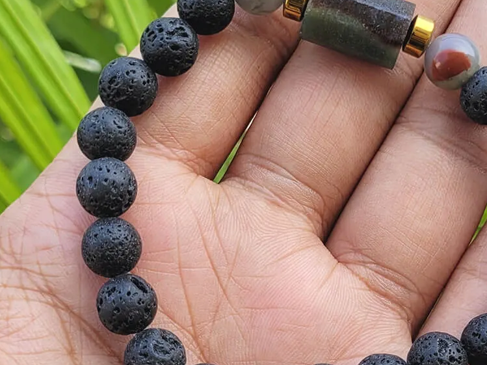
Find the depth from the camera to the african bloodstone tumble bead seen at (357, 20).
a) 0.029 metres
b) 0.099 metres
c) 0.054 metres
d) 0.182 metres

d) 0.182 metres

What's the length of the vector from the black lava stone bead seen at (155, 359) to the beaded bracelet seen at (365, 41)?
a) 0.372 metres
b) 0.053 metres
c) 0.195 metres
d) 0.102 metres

b) 0.053 metres

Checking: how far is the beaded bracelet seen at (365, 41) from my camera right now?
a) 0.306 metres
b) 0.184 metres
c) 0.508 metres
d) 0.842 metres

b) 0.184 metres

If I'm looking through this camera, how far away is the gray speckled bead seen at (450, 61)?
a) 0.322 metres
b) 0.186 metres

b) 0.186 metres

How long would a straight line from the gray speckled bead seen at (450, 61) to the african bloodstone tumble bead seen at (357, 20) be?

0.015 metres

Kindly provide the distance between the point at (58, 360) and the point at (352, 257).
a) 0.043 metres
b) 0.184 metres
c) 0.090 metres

a) 0.043 metres

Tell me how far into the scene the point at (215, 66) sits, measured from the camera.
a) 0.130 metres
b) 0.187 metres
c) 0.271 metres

b) 0.187 metres

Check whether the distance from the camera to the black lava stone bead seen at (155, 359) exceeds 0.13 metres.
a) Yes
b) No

a) Yes

